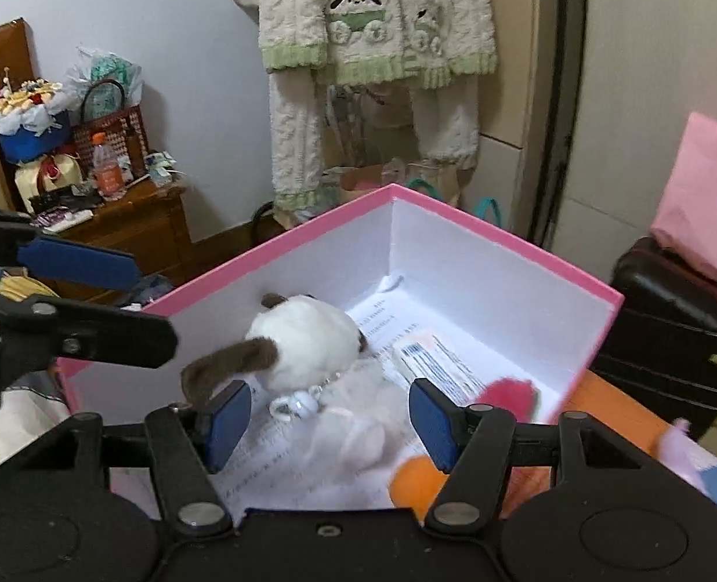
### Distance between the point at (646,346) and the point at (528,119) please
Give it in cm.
about 64.0 centimeters

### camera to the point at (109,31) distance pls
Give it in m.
about 0.935 meters

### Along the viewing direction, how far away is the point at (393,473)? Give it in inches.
about 10.5 inches

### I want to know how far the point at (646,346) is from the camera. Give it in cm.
about 68.2 centimeters

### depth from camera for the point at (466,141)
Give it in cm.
about 111.7 centimeters

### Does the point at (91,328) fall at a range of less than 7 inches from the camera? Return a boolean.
true

